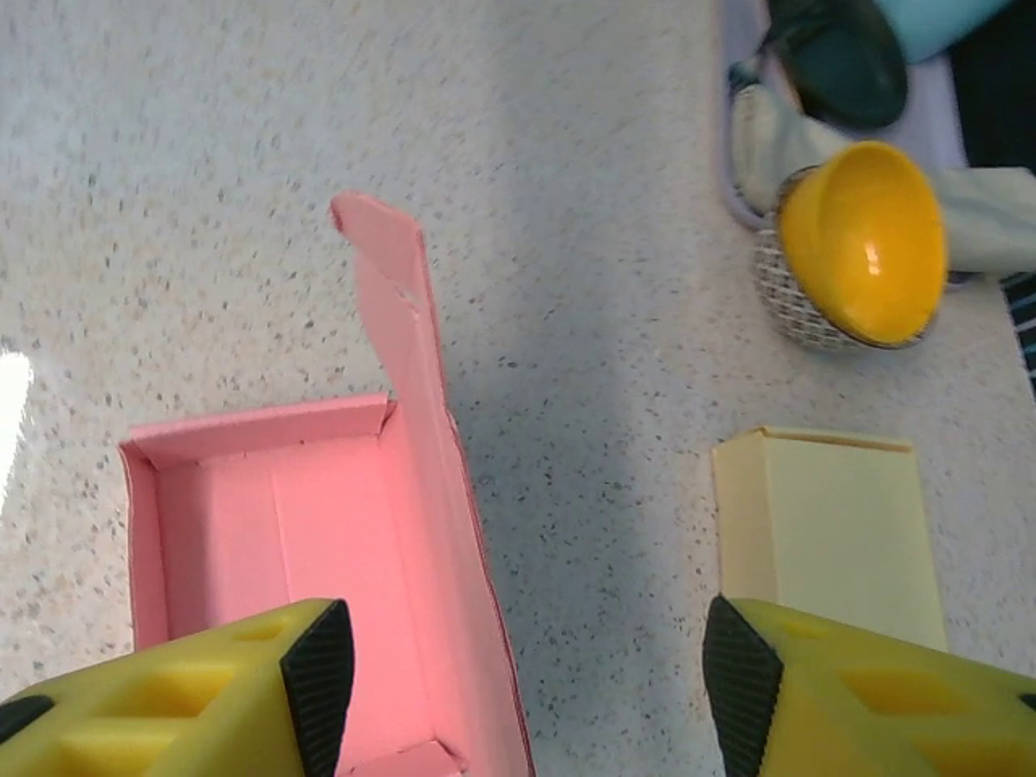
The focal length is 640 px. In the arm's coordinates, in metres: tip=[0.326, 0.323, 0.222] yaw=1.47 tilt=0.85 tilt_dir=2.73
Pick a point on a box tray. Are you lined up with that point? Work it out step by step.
Box tray: at (243, 517)
Spot straight below the gripper: (374, 622)
Offset right in the image ≈ -0.059 m
Offset up in the image ≈ 0.043 m
Image right, in the arm's axes = (cos(yaw), sin(yaw)) = (cos(1.47), sin(1.47)) = (0.101, 0.995)
Image up, in the arm's axes = (-sin(yaw), cos(yaw)) = (-0.995, 0.101)
Move = offset right · image right + offset up · image up = -0.059 · (0.101, 0.995) + 0.043 · (-0.995, 0.101) = (-0.049, -0.054) m
Target = tip + move = (0.326, 0.323) + (-0.049, -0.054) = (0.277, 0.269) m
Distance to move = √((-0.049)² + (-0.054)²) = 0.073 m
Lined up (within 0.02 m)? 0.073 ≥ 0.02, so no
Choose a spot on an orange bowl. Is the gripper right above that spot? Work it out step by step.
Orange bowl: at (866, 242)
Spot straight below the gripper: (374, 622)
Offset right in the image ≈ 0.271 m
Offset up in the image ≈ 0.212 m
Image right, in the arm's axes = (cos(yaw), sin(yaw)) = (cos(1.47), sin(1.47)) = (0.101, 0.995)
Image up, in the arm's axes = (-sin(yaw), cos(yaw)) = (-0.995, 0.101)
Move = offset right · image right + offset up · image up = 0.271 · (0.101, 0.995) + 0.212 · (-0.995, 0.101) = (-0.184, 0.291) m
Target = tip + move = (0.326, 0.323) + (-0.184, 0.291) = (0.142, 0.614) m
Distance to move = √((-0.184)² + 0.291²) = 0.344 m
Lined up (within 0.02 m)? 0.344 ≥ 0.02, so no
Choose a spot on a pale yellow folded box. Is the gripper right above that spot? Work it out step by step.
Pale yellow folded box: at (826, 534)
Spot straight below the gripper: (374, 622)
Offset right in the image ≈ 0.217 m
Offset up in the image ≈ 0.039 m
Image right, in the arm's axes = (cos(yaw), sin(yaw)) = (cos(1.47), sin(1.47)) = (0.101, 0.995)
Image up, in the arm's axes = (-sin(yaw), cos(yaw)) = (-0.995, 0.101)
Move = offset right · image right + offset up · image up = 0.217 · (0.101, 0.995) + 0.039 · (-0.995, 0.101) = (-0.017, 0.220) m
Target = tip + move = (0.326, 0.323) + (-0.017, 0.220) = (0.309, 0.543) m
Distance to move = √((-0.017)² + 0.220²) = 0.221 m
Lined up (within 0.02 m)? 0.221 ≥ 0.02, so no
